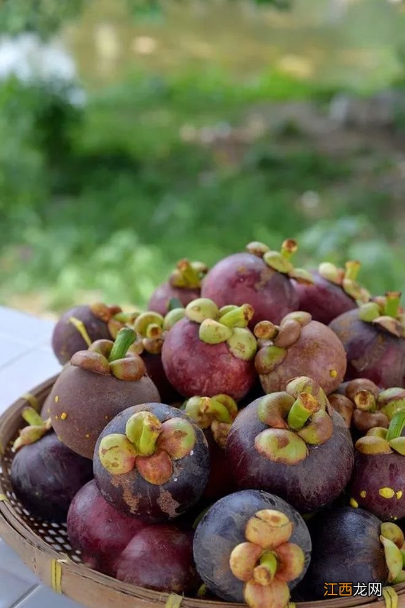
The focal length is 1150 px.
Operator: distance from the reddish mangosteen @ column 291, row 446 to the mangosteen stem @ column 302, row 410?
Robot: 0.7 in
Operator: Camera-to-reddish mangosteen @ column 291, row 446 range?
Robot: 21.6 in
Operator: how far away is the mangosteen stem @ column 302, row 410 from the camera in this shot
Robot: 21.6 in
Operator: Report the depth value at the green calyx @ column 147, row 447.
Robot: 21.5 in
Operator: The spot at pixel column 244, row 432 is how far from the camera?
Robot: 22.2 in
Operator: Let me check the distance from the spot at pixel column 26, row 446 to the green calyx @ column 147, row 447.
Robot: 4.7 in
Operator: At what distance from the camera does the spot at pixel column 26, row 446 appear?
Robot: 25.1 in
